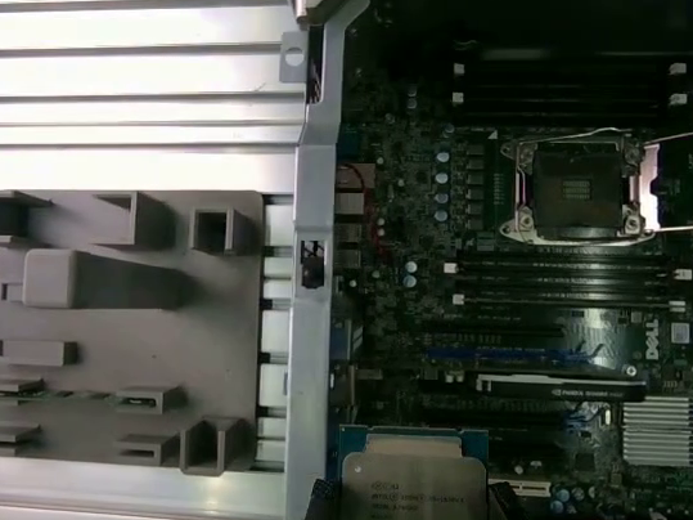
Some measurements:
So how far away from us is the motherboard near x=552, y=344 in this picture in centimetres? Maybe 34.1 cm.
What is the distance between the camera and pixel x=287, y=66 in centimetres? I'd estimate 23.4 cm.
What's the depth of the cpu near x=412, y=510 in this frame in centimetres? Estimated at 13.6 cm.
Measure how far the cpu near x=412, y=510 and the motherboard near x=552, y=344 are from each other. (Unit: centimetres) approx 23.8 cm
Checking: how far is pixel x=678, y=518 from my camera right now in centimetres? It's roughly 32.4 cm from the lens.
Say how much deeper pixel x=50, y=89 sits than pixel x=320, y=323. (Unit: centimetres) That's about 20.7 cm.
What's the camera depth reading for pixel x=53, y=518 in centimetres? 37.7 cm, roughly.
